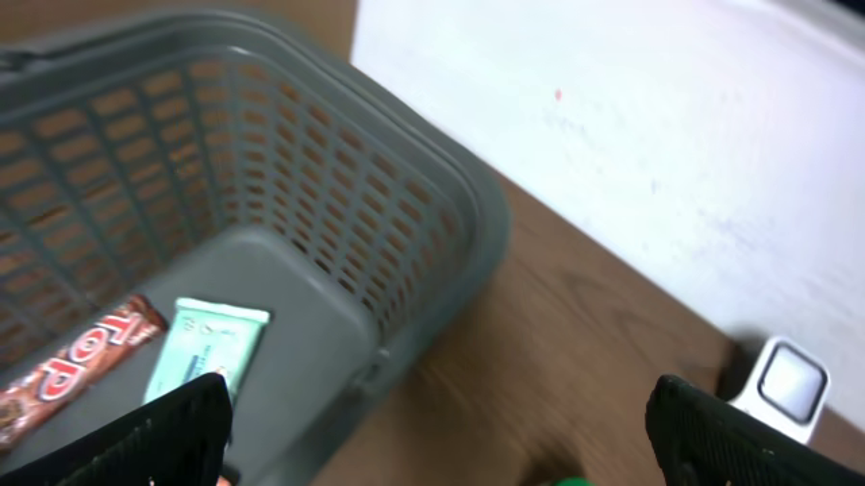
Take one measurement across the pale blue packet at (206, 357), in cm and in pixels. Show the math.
Actual span ≈ 7.7 cm
Endpoints: (165, 343), (244, 370)
Span in pixels = √((244 - 165)² + (370 - 343)²) = 83 px
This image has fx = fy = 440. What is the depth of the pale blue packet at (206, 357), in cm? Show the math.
Depth = focal length × actual span / span in pixels = 440 × 7.7 / 83 = 40.8 cm
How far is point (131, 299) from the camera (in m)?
0.427
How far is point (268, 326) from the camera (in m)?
0.453
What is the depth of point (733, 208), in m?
0.538
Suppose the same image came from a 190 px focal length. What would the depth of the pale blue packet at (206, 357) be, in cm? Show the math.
Depth = focal length × actual span / span in pixels = 190 × 7.7 / 83 = 17.6 cm
